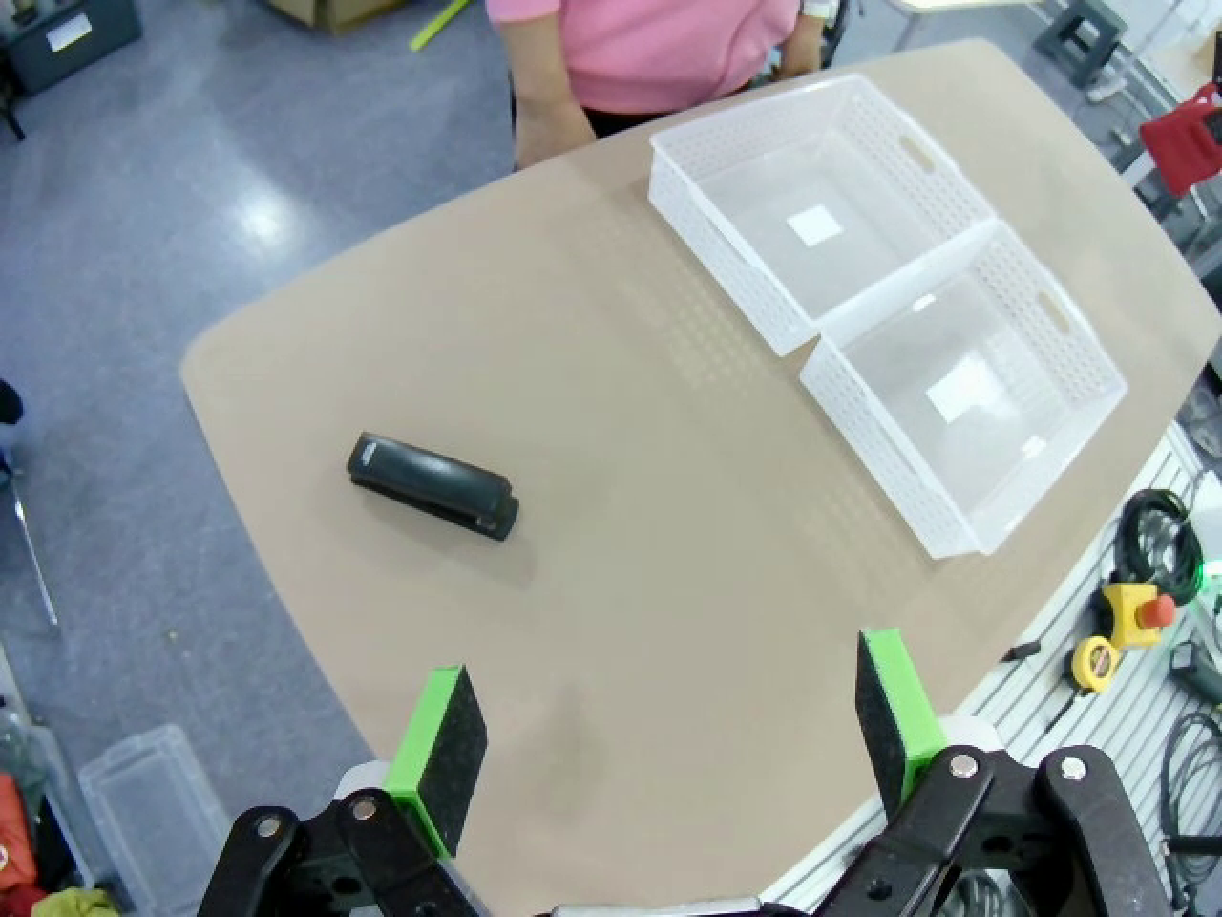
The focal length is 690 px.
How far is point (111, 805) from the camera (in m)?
1.055
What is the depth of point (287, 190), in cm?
159.7
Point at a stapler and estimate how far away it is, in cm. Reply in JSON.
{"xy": [432, 484], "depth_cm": 43.4}
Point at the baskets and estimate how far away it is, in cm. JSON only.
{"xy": [898, 461], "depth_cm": 50.0}
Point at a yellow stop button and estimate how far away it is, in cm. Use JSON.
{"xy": [1127, 623], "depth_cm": 63.9}
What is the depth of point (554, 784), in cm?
43.6
